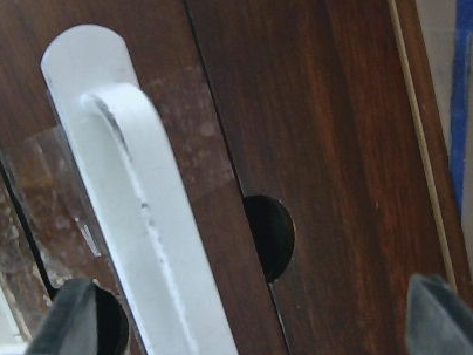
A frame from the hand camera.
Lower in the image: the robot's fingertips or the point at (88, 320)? the point at (88, 320)
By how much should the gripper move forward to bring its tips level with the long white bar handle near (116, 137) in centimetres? ~1.1 centimetres
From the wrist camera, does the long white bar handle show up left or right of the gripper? left
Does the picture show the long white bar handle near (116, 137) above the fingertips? yes
